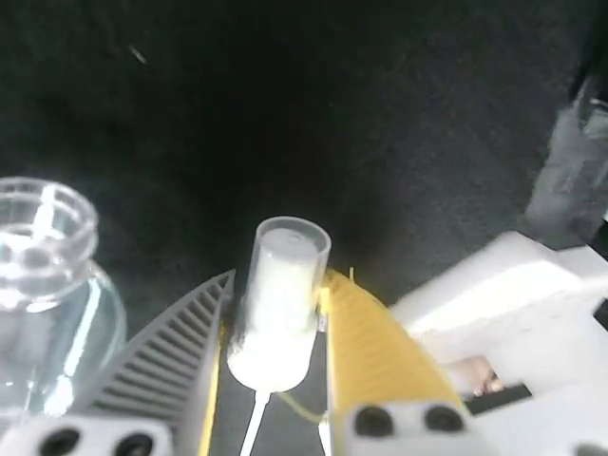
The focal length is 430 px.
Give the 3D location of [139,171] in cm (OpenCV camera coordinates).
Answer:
(-4.1, -1.4, 11.4)

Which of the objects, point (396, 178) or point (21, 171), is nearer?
point (21, 171)

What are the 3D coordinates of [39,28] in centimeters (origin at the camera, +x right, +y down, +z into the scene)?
(-5.4, -4.1, 9.1)

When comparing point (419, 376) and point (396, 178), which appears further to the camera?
point (396, 178)

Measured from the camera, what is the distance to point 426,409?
8.0 cm

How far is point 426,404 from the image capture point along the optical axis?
0.08 meters

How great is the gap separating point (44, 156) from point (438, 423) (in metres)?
0.11

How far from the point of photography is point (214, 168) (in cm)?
11.8

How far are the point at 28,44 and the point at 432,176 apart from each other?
10.9 centimetres

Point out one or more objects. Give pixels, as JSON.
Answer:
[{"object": "open bottle", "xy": [43, 248]}]

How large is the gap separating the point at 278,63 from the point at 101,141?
0.05 metres

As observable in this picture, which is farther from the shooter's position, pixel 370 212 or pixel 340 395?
pixel 370 212

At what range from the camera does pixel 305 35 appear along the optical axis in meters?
0.10

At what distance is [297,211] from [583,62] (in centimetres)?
8.9

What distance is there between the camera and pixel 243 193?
0.12 metres

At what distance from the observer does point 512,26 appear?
10.8 centimetres

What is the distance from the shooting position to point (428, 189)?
134 mm

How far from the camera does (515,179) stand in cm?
13.8
